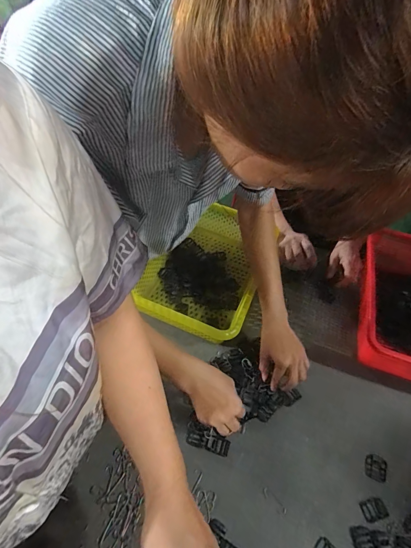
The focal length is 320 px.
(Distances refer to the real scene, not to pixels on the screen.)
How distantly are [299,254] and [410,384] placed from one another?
0.343 meters

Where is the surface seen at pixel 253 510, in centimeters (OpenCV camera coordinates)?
(7.4, 36.8, 49.3)

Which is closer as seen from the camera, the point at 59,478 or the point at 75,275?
the point at 75,275

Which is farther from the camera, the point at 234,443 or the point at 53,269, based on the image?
the point at 234,443

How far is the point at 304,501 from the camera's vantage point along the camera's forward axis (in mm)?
512

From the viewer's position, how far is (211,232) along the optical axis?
2.873 ft

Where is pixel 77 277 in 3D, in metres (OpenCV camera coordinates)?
(-0.091, 0.003, 0.223)

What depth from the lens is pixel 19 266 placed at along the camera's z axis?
0.196 m

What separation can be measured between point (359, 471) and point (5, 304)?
60.9 centimetres

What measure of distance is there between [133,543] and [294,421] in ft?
1.048

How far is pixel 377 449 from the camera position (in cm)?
56.0

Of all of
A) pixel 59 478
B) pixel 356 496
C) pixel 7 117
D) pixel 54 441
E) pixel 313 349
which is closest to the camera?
pixel 7 117

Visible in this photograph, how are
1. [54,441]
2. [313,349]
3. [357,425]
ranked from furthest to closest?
[313,349], [357,425], [54,441]

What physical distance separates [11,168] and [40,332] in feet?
0.343

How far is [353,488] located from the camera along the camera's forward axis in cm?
52.4

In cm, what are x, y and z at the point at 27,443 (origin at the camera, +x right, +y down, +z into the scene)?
(-12.0, 11.3, 21.2)

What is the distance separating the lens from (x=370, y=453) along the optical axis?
21.93 inches

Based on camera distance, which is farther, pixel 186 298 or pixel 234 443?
pixel 186 298

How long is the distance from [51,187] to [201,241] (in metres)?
0.658

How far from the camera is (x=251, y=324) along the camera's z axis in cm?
71.5

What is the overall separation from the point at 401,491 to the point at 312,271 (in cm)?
45.6

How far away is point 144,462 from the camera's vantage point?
312mm

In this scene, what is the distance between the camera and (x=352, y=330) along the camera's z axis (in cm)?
69.2
